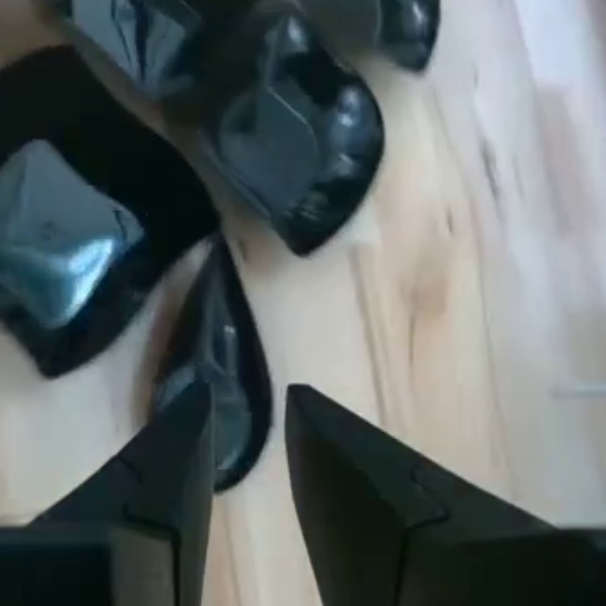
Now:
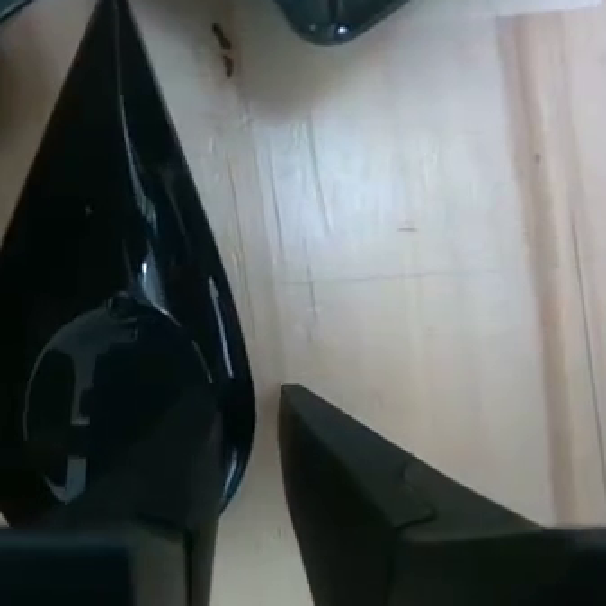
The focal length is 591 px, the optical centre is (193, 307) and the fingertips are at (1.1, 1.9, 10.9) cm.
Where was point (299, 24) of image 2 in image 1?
[291, 249]
